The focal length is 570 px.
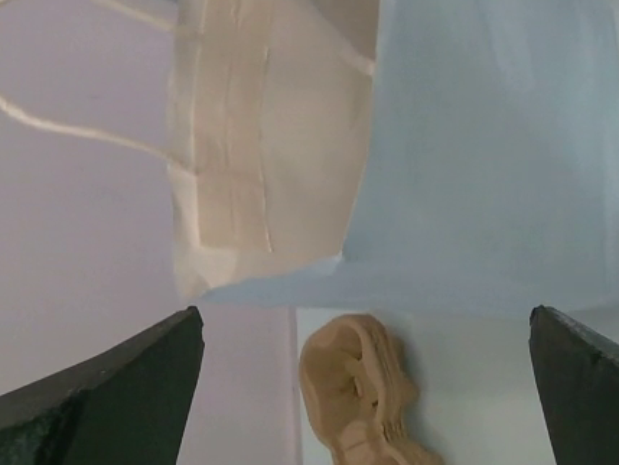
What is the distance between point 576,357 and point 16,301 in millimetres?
505

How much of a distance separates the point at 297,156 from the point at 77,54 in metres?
0.359

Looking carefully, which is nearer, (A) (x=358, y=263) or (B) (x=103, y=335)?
(A) (x=358, y=263)

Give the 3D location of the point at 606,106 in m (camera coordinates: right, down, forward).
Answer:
(0.188, -0.080, 0.341)

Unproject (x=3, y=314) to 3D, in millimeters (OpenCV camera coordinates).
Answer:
(-258, 70, 504)

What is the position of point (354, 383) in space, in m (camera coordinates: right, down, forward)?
(0.042, 0.140, 0.519)

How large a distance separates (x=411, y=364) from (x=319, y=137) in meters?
0.240

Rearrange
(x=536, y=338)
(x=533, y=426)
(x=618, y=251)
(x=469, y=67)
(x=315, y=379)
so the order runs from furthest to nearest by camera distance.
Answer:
(x=315, y=379)
(x=533, y=426)
(x=618, y=251)
(x=469, y=67)
(x=536, y=338)

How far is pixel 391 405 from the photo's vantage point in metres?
0.439

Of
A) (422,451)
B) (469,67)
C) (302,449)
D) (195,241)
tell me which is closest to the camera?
(469,67)

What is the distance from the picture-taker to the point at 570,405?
114 millimetres

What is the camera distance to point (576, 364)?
0.361ft

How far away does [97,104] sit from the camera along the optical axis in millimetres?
592

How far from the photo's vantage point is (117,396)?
0.103m

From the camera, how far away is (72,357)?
52.7 cm

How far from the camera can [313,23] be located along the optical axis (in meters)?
0.347

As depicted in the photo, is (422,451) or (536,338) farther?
(422,451)

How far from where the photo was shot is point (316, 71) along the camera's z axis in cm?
35.5

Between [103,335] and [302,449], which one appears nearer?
[103,335]

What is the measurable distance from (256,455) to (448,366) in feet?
0.861

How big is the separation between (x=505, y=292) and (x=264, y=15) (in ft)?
0.679

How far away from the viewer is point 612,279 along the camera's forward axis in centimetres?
32.7

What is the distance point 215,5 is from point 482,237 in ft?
0.639
